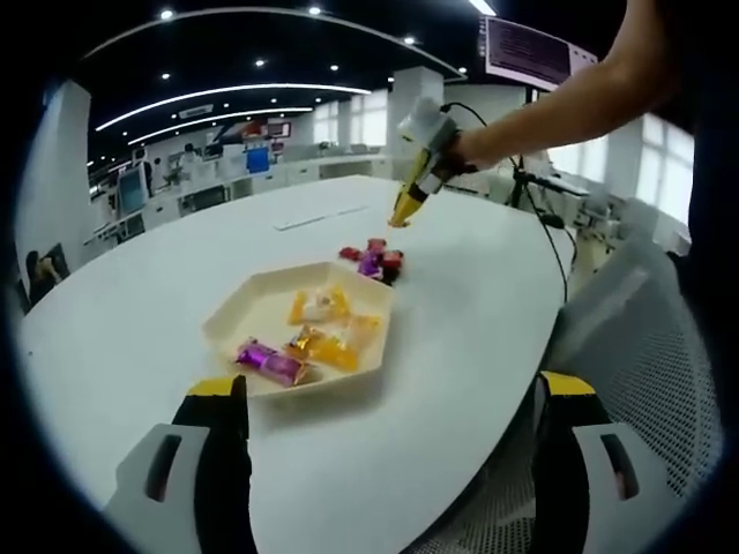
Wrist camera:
1. Okay, the point at <462, 287> versus the tray at <231, 317>: which one's closer to the camera?
tray at <231, 317>
2. I'm trying to tell which is farther from the camera, the point at <345, 88> or the point at <268, 255>.
point at <345, 88>
3. Estimate depth: the point at <482, 405>. (Unit: centimeters) Leave out the unit.
18.3
